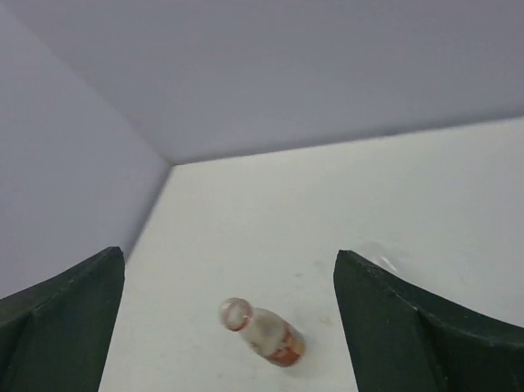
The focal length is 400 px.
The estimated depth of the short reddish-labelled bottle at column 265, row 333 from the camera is 49.9 cm.
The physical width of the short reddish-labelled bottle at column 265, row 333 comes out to 5.3 cm.
